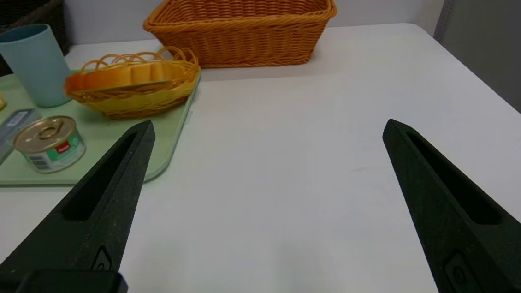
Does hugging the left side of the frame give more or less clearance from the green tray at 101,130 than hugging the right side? Less.
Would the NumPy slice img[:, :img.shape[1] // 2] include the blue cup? Yes.
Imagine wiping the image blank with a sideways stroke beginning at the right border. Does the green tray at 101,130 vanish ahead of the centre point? No.
